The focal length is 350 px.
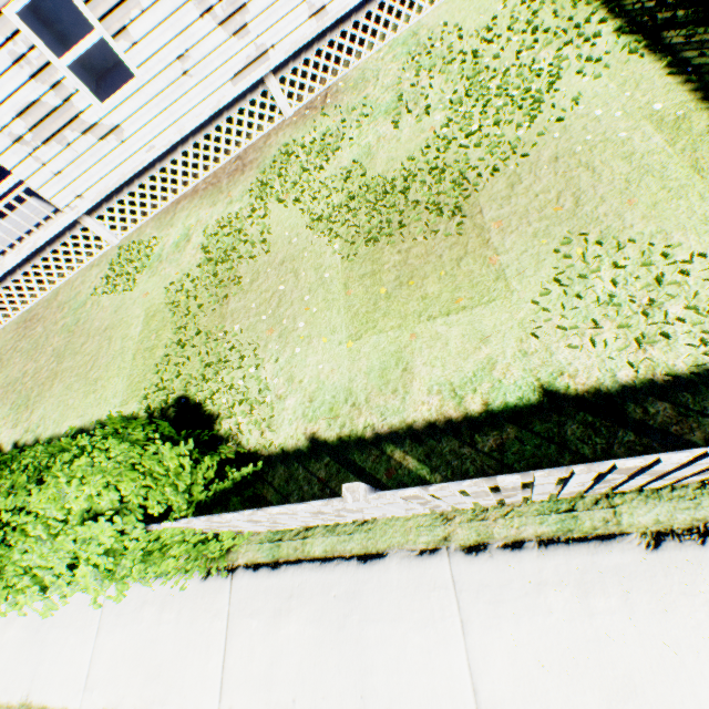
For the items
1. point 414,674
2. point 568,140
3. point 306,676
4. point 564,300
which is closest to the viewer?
point 414,674

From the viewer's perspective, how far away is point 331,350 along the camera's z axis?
4.52 meters

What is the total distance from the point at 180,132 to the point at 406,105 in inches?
180

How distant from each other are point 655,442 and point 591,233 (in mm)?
2265

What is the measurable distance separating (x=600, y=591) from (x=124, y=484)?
3.45 metres

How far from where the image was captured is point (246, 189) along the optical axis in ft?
23.5

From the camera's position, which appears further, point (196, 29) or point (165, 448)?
point (196, 29)

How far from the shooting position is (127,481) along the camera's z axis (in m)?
2.51

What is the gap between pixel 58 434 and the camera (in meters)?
6.01

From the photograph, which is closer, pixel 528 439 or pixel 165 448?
pixel 165 448

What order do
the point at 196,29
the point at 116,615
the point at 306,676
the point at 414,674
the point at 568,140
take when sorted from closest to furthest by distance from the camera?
the point at 414,674
the point at 306,676
the point at 116,615
the point at 568,140
the point at 196,29

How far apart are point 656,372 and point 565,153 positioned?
303cm

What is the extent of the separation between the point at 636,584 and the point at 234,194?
8.17 metres

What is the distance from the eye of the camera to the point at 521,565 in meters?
2.75

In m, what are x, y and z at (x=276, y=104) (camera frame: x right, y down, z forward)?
(-1.69, -5.41, 7.68)

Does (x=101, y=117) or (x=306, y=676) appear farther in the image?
(x=101, y=117)

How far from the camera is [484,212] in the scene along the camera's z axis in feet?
14.9

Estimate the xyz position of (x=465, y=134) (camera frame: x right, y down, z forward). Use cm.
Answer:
(164, -325, 523)

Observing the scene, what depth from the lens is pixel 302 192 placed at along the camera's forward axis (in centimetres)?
630

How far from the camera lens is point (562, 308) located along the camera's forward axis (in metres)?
3.60

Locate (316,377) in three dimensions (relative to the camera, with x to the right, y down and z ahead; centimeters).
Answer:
(-48, 28, 443)

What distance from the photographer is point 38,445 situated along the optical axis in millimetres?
3439

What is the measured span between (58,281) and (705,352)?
38.6ft
